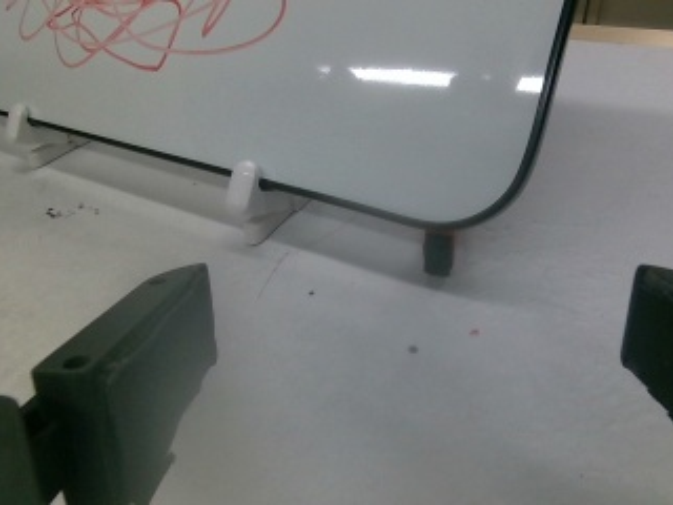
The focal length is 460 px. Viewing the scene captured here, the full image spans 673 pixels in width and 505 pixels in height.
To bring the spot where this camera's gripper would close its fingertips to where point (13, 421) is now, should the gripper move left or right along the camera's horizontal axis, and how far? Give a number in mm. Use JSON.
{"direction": "left", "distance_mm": 56}

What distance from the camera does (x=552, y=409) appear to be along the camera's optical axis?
137 mm

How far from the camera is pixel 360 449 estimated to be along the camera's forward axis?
138 mm

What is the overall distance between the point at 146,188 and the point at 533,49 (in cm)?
19.9

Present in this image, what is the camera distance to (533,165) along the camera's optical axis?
14.3 centimetres

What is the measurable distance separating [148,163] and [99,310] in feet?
0.349

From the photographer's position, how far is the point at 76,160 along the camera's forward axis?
282mm

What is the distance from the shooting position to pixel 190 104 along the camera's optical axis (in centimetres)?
20.8

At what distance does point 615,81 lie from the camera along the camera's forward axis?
27.6cm

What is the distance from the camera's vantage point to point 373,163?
0.546 ft

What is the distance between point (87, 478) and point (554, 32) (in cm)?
15.9

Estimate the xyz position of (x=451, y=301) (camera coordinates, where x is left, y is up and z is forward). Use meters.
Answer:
(-0.044, -0.019, 0.172)

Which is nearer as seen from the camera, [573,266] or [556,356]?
[556,356]

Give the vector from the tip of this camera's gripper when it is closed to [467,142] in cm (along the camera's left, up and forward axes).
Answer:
(-2.6, 4.3, 3.9)

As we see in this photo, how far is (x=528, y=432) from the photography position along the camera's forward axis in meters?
0.133

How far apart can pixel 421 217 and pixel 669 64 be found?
25.4 centimetres

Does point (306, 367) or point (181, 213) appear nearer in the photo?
point (306, 367)

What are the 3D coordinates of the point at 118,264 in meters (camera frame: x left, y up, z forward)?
(0.096, -0.005, 0.211)

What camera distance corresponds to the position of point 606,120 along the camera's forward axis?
24.6cm

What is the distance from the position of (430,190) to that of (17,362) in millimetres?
164

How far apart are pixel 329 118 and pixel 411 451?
12.0 centimetres

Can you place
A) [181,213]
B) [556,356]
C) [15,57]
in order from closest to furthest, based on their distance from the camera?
[556,356]
[181,213]
[15,57]

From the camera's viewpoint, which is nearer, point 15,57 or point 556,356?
point 556,356

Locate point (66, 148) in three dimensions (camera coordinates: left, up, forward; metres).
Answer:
(0.160, 0.062, 0.285)

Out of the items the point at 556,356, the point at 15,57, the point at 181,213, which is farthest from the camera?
the point at 15,57

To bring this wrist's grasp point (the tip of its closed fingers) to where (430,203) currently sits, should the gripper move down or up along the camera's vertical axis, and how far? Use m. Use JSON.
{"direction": "up", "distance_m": 0.024}

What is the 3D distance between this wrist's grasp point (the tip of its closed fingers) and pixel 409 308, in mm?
64
